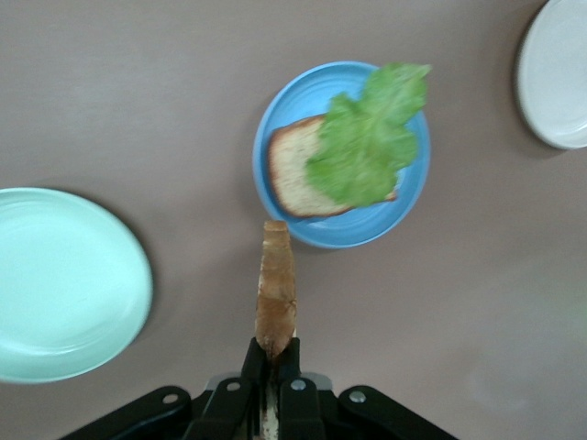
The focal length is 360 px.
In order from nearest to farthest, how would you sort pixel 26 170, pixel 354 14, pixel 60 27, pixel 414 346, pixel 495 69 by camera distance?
pixel 60 27
pixel 26 170
pixel 354 14
pixel 495 69
pixel 414 346

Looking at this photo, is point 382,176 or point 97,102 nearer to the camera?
point 97,102

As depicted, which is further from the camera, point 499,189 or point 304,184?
point 499,189

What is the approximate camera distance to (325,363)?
47.1 cm

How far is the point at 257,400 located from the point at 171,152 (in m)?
0.293

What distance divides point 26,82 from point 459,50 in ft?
1.463

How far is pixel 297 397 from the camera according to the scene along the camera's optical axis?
111mm

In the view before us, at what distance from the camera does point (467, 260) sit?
485 millimetres

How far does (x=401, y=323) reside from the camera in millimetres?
485

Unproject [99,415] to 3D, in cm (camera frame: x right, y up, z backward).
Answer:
(-23.0, -22.4, -41.2)

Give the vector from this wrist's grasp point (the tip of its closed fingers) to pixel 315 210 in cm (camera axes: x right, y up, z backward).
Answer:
(3.2, 7.7, -23.0)

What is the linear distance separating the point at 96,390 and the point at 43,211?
0.213 metres

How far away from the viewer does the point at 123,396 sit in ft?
1.356

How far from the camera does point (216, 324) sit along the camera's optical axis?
1.375ft

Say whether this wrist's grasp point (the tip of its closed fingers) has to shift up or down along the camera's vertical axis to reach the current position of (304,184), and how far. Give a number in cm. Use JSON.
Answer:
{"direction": "up", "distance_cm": 10.4}

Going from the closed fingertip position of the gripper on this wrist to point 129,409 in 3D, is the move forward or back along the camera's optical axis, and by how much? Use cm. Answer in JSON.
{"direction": "back", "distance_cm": 6.0}

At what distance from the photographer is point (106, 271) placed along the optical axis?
0.367 meters

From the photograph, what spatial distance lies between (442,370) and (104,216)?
19.59 inches

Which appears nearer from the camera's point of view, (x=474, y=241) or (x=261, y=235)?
(x=261, y=235)

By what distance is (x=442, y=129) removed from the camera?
427mm

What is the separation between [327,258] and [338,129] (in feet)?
0.506

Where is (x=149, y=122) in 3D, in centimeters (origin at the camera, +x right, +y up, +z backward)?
(-14.5, 10.0, -34.9)

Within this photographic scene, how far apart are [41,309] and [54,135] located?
17.7 cm

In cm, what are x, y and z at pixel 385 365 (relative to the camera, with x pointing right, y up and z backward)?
(12.5, -19.9, -49.7)

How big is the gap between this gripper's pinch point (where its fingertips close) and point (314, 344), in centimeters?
31.1

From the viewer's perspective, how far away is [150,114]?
347 mm

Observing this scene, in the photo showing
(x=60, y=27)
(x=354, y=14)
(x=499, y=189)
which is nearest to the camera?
(x=60, y=27)
